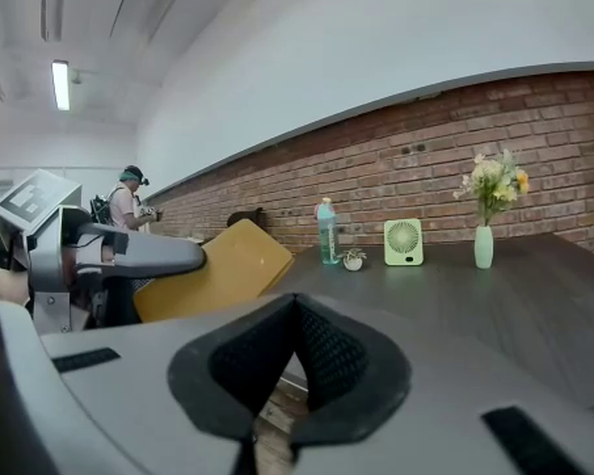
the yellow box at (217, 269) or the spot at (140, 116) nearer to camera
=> the yellow box at (217, 269)
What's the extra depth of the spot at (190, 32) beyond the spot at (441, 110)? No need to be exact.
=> 69 centimetres
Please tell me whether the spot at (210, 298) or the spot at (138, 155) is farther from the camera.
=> the spot at (138, 155)
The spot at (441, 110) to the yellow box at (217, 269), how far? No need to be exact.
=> 103 centimetres
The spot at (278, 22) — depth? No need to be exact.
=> 84 centimetres
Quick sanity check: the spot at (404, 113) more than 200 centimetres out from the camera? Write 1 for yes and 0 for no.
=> 0
